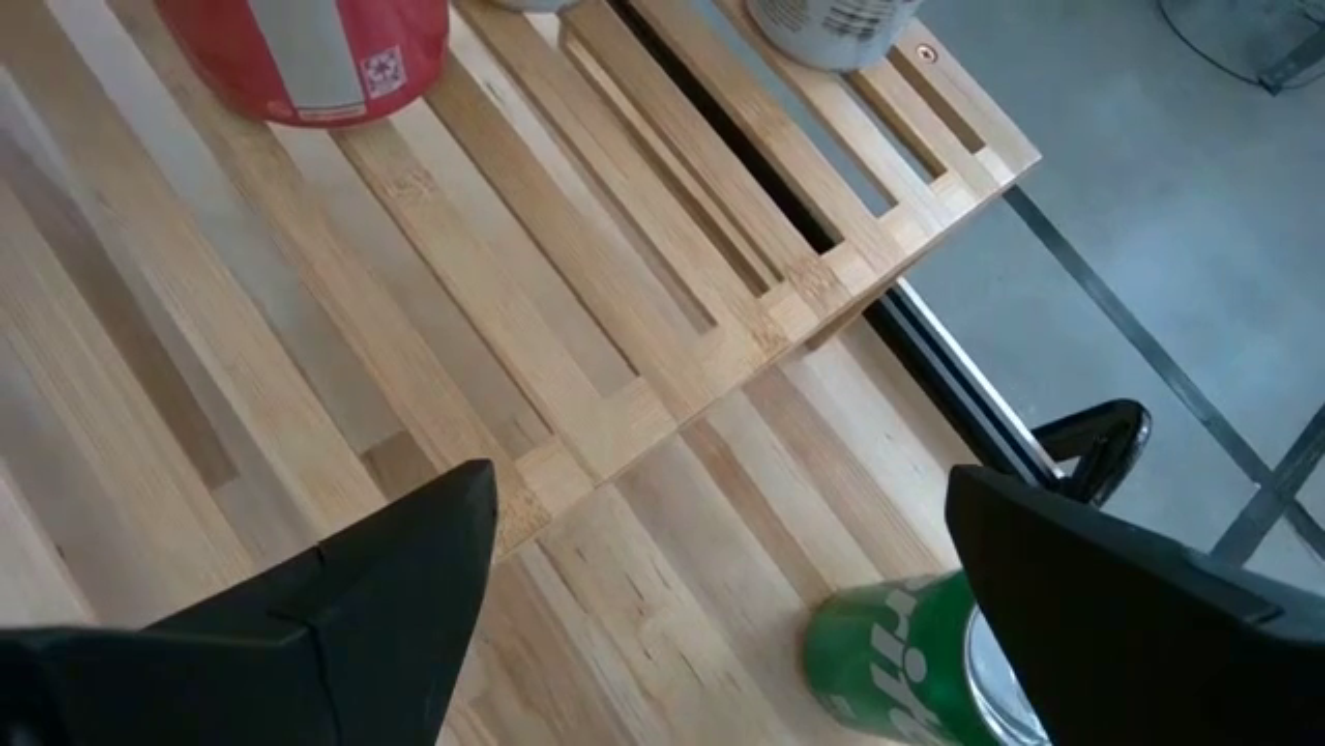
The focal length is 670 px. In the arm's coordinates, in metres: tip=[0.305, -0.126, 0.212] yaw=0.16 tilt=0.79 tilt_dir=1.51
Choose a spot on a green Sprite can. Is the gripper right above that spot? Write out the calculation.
Green Sprite can: at (907, 672)
Where the gripper would land: (593, 601)
Gap right in the picture ≈ 0.102 m
Gap up in the picture ≈ -0.030 m
Picture right, in the arm's axes = (cos(yaw), sin(yaw)) = (cos(0.16), sin(0.16)) = (0.987, 0.159)
Picture up, in the arm's axes = (-sin(yaw), cos(yaw)) = (-0.159, 0.987)
Move = gap right × picture right + gap up × picture up = 0.102 × (0.987, 0.159) + (-0.030) × (-0.159, 0.987) = (0.105, -0.013) m
Target = tip + move = (0.305, -0.126) + (0.105, -0.013) = (0.410, -0.139) m
Distance to move = √(0.105² + (-0.013)²) = 0.106 m
Lined up (within 0.02 m)? 0.106 ≥ 0.02, so no
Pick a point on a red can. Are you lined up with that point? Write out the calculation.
Red can: at (315, 63)
Where the gripper would land: (593, 601)
Gap right in the picture ≈ -0.088 m
Gap up in the picture ≈ 0.095 m
Picture right, in the arm's axes = (cos(yaw), sin(yaw)) = (cos(0.16), sin(0.16)) = (0.987, 0.159)
Picture up, in the arm's axes = (-sin(yaw), cos(yaw)) = (-0.159, 0.987)
Move = gap right × picture right + gap up × picture up = -0.088 × (0.987, 0.159) + 0.095 × (-0.159, 0.987) = (-0.102, 0.080) m
Target = tip + move = (0.305, -0.126) + (-0.102, 0.080) = (0.203, -0.046) m
Distance to move = √((-0.102)² + 0.080²) = 0.130 m
Lined up (within 0.02 m)? 0.130 ≥ 0.02, so no
